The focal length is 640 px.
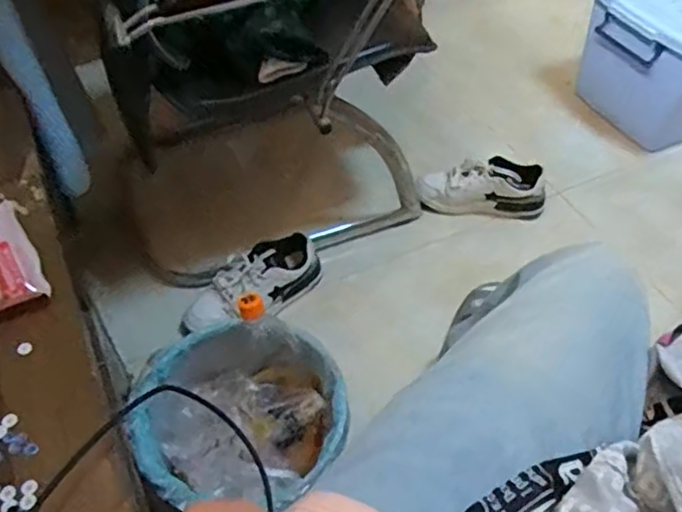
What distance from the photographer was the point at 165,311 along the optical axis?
3.701 feet

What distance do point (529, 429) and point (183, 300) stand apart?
0.837 m

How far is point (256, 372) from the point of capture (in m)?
0.836

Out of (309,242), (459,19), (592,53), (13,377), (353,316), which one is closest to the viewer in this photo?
(13,377)

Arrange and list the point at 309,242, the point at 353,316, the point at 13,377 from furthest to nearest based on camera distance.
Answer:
1. the point at 353,316
2. the point at 309,242
3. the point at 13,377

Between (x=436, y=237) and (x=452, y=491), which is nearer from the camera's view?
(x=452, y=491)

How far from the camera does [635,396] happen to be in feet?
1.733

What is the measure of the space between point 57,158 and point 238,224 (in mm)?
714

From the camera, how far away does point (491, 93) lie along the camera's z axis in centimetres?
154.4

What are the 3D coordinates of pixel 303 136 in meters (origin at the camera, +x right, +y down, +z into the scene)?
(-0.091, -0.286, 1.529)

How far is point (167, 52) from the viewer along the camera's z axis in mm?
900

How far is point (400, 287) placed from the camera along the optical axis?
4.334 ft

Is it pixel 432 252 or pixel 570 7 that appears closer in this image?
pixel 432 252

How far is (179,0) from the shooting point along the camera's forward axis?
729mm

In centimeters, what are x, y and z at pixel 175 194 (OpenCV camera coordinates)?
(-37.3, -13.9, 143.5)

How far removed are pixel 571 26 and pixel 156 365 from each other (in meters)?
1.808

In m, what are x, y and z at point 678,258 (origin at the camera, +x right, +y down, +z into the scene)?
(0.775, 0.007, 1.461)

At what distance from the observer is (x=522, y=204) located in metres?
1.310

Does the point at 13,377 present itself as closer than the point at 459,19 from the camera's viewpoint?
Yes

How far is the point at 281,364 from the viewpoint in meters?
0.850

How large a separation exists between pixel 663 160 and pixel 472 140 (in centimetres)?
43.5

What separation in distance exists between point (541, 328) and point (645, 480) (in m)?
0.136

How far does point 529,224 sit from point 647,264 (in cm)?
35.1
